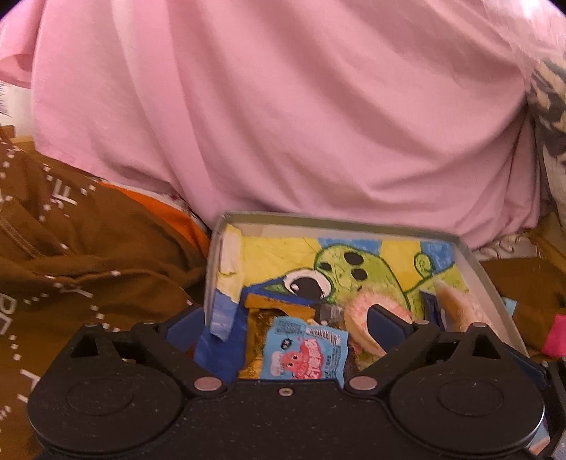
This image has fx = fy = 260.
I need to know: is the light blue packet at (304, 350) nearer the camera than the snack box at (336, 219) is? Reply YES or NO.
YES
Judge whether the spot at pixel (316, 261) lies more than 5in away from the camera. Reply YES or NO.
YES
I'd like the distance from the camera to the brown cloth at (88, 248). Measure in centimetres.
16cm
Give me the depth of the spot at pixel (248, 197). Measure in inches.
12in
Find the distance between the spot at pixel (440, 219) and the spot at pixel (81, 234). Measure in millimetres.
423mm
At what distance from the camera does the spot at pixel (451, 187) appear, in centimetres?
33cm
